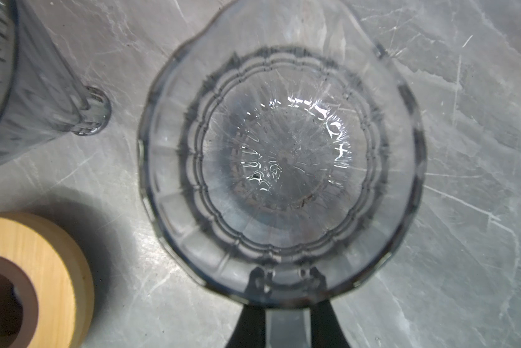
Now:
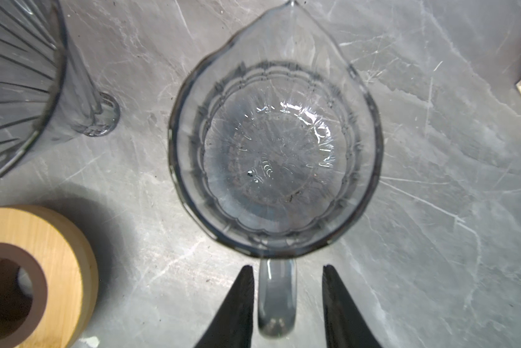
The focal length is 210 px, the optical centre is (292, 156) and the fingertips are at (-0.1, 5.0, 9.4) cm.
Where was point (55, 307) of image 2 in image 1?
[47, 323]
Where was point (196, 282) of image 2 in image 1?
[200, 291]
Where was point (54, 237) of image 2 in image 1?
[43, 247]
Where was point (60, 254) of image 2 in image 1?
[50, 265]
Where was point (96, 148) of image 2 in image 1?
[87, 147]
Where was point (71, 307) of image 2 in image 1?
[64, 323]
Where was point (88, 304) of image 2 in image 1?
[84, 317]
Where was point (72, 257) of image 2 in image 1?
[63, 269]
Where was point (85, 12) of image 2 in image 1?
out of view
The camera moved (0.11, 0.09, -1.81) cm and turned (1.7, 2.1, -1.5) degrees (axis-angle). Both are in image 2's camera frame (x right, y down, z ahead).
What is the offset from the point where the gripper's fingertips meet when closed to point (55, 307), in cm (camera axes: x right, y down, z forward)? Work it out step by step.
In image 1: (47, 323)
Lens distortion: small
Without the rotation = (47, 323) rotated by (-1.7, -2.1, 1.5) degrees = (17, 334)
Parallax in x = 17 − 55 = -38 px
Pixels from centre = 17 − 292 = -275 px
Depth = (focal length × move right − pixels from centre × move ahead) ÷ parallax = (210 × 0.11 − (-275) × (-1.81)) ÷ (-38) = (23.1 − 497.75) ÷ (-38) = -474.65 ÷ (-38) = 12.5 cm
Right of the camera ≈ -14.1 cm
Down from the camera ≈ 8.4 cm
From the fingertips = (right, down, depth) − fingertips = (-14.1, 8.4, 12.5) − (-0.1, 5.0, 9.4) = (-14.0, 3.4, 3.1) cm
Would closing now pinch that exact spot? no
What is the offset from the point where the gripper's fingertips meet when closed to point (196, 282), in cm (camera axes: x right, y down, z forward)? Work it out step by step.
In image 1: (200, 291)
Lens distortion: small
Without the rotation = (200, 291) rotated by (-1.7, -2.1, 1.5) degrees = (185, 300)
Parallax in y = 300 − 282 = 18 px
Pixels from centre = 300 − 156 = 144 px
Depth = (focal length × move down − pixels from centre × move ahead) ÷ parallax = (210 × 0.09 − 144 × (-1.81)) ÷ 18 = (18.9 − (-260.64)) ÷ 18 = 279.54 ÷ 18 = 15.5 cm
Right of the camera ≈ -7.1 cm
Down from the camera ≈ 8.6 cm
From the fingertips = (right, down, depth) − fingertips = (-7.1, 8.6, 15.5) − (-0.1, 5.0, 9.4) = (-7.0, 3.6, 6.1) cm
Would closing now pinch that exact spot? no
